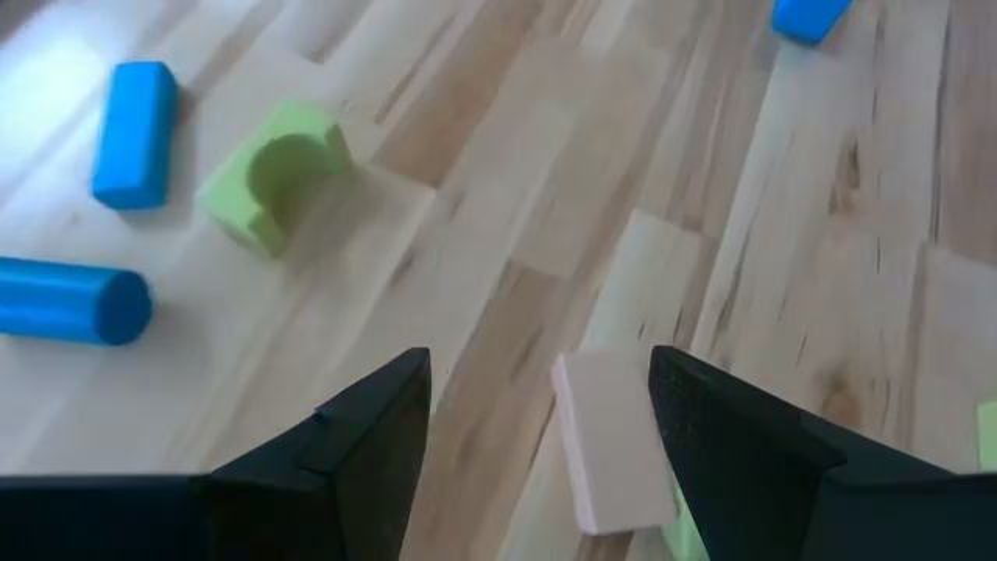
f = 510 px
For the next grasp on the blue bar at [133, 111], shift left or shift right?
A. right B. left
B
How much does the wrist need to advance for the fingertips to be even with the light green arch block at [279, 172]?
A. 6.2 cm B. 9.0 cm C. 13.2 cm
C
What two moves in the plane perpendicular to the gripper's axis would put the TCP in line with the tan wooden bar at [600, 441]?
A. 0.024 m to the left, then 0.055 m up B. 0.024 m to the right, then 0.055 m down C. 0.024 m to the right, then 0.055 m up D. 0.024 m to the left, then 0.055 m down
B
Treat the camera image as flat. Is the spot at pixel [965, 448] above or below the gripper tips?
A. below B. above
A
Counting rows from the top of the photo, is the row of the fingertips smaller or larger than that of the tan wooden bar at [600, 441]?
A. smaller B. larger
A
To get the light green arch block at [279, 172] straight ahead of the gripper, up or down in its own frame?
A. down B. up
B
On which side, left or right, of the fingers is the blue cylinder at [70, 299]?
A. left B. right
A
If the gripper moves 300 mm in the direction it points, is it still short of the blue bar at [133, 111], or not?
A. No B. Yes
A
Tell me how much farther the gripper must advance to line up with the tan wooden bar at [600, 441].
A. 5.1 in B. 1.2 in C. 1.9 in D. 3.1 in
C
